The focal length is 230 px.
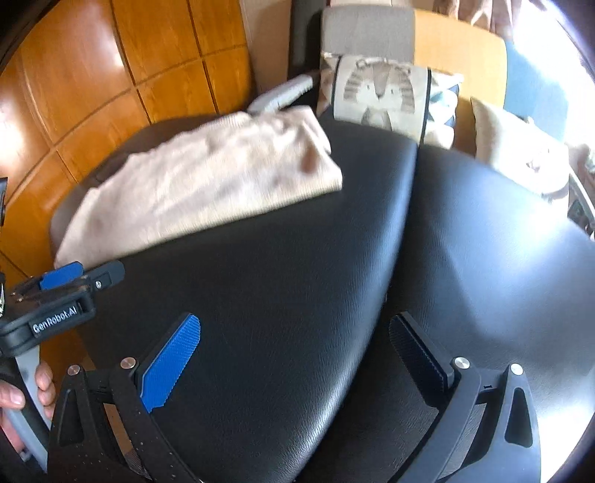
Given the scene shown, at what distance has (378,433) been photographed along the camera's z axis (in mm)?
121

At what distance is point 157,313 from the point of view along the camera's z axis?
0.653 ft

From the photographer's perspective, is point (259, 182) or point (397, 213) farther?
point (259, 182)

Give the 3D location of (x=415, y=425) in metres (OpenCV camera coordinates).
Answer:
(0.091, 0.134, 0.117)

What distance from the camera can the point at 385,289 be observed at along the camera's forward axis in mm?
194

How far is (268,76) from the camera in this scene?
3.400ft

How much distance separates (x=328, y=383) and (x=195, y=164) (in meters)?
0.34

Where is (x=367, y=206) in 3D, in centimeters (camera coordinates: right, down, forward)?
(8.3, -4.9, 24.8)

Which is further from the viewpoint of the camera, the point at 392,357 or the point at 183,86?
the point at 183,86

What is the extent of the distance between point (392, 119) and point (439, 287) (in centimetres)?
68.9

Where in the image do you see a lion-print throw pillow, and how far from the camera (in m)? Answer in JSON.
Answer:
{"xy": [379, 97], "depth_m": 0.615}

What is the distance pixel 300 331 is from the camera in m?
0.18

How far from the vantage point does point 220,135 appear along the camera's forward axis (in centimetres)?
34.1

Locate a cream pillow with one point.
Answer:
(517, 149)

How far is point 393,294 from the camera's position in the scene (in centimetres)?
19.5

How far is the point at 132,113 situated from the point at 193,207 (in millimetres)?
758

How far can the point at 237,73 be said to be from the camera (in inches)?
37.06

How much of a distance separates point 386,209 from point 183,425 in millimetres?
296

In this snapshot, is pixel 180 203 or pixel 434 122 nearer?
pixel 180 203
